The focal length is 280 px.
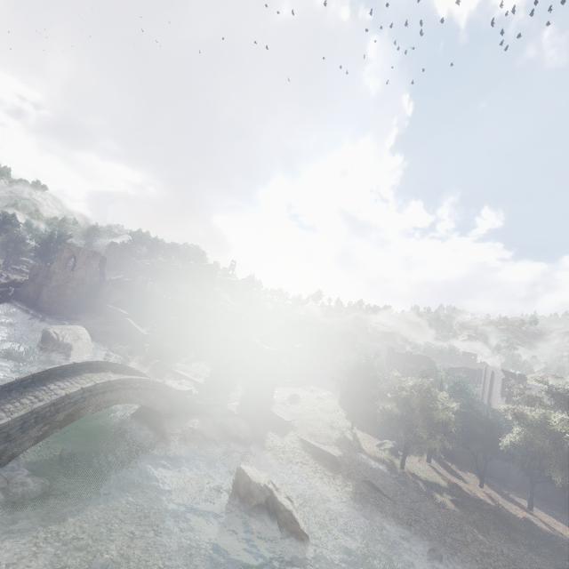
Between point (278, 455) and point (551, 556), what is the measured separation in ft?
63.0

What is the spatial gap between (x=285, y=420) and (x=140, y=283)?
4666 centimetres

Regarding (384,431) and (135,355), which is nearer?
(384,431)

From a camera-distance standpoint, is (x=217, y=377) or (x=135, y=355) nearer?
(x=217, y=377)

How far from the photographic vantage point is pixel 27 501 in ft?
41.8

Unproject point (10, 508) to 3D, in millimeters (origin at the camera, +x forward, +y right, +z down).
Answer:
(12133, -11697, 9536)

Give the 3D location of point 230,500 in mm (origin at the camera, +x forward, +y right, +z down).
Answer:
(16000, -3025, 12125)

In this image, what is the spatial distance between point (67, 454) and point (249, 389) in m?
16.0

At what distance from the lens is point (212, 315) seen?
6041cm

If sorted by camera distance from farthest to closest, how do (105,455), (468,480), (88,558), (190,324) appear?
(190,324) > (468,480) > (105,455) > (88,558)

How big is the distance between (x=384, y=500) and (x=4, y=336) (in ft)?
147

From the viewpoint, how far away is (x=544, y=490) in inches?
1208

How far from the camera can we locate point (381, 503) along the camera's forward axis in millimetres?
20172

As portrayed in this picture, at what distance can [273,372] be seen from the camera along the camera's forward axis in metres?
30.0

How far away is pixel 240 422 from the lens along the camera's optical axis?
24.4 meters

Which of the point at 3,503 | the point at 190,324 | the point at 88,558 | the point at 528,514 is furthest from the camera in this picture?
the point at 190,324

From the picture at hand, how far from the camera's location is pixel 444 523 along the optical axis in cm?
1972

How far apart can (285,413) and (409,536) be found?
13.5 metres

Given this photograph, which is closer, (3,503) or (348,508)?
(3,503)

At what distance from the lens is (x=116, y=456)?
1833 centimetres

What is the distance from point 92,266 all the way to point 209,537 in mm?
46610

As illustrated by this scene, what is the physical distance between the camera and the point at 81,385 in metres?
17.2

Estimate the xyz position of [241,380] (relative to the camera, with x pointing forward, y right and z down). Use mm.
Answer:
(38844, -5887, 13049)
